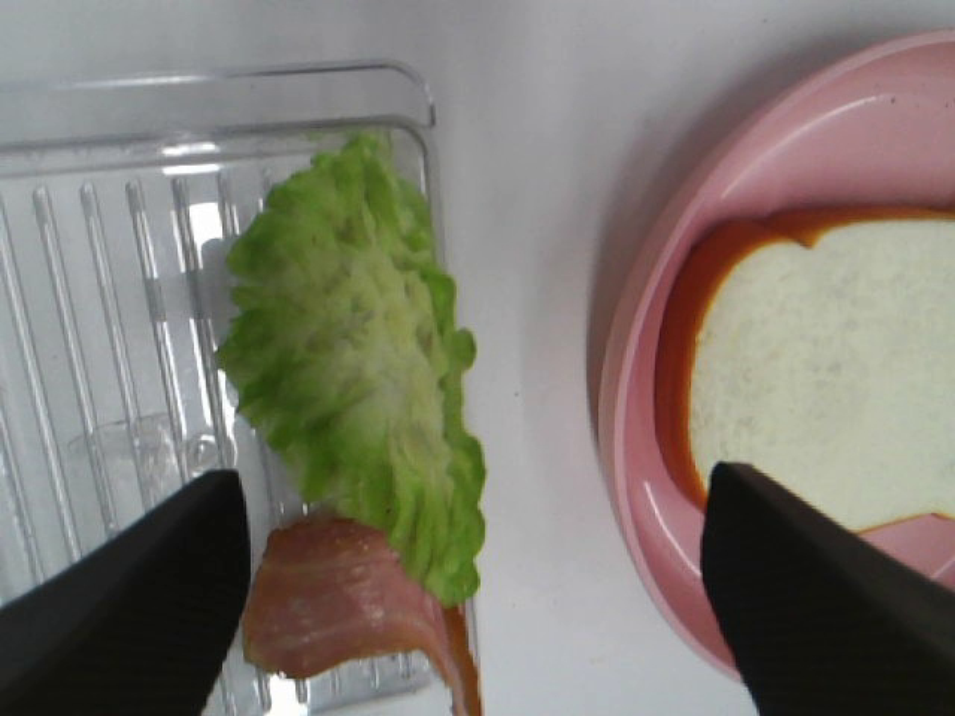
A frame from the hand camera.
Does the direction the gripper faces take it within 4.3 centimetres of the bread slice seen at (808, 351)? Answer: no
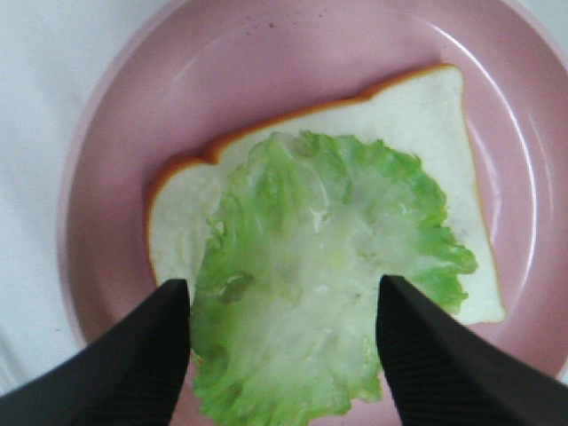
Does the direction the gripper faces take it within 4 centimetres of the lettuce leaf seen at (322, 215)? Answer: yes
